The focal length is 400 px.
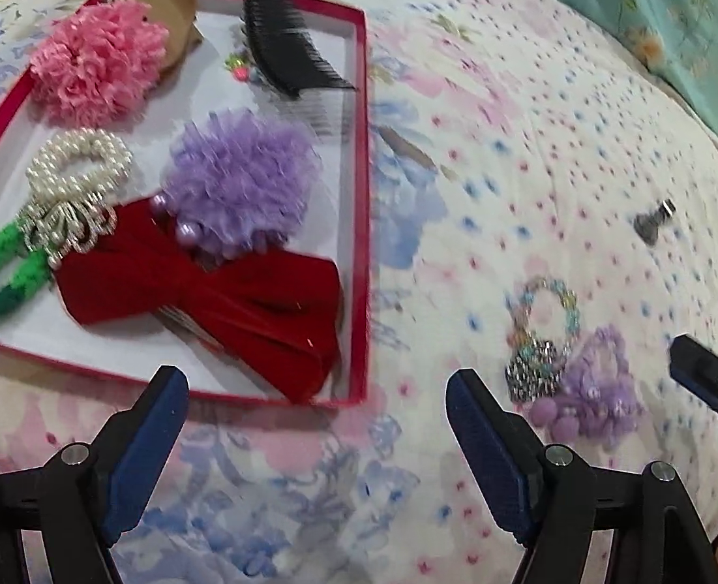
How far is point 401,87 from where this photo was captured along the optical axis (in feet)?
0.906

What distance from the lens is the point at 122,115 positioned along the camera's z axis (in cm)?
19.2

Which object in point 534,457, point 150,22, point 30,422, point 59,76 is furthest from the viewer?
point 150,22

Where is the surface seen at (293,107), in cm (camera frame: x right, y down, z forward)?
(-4.0, -11.7, 23.5)

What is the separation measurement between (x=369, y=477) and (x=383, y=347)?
2.51 inches

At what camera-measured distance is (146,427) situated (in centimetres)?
7.8

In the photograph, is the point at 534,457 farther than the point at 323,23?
No

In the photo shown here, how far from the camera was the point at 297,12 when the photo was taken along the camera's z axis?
249 millimetres

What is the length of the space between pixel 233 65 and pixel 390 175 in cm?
13.2

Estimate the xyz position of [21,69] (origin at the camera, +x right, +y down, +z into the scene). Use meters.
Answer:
(-0.232, -0.154, 0.174)

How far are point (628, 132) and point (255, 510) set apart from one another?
1.708 feet

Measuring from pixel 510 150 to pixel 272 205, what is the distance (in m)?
0.218

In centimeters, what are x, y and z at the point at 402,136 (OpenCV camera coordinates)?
(3.1, -10.5, 25.9)

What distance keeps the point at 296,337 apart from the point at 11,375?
5.27 inches

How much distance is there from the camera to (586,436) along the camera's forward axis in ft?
0.701

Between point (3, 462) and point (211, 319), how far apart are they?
125mm

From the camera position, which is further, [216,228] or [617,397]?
[617,397]

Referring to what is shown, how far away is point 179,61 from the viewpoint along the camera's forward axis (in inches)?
7.81

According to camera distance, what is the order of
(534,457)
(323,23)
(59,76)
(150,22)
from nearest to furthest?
(534,457) < (59,76) < (150,22) < (323,23)

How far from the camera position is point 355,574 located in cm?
15.6

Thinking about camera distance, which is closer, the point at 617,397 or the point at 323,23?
the point at 617,397

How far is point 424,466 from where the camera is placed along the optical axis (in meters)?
0.181

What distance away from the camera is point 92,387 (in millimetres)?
141
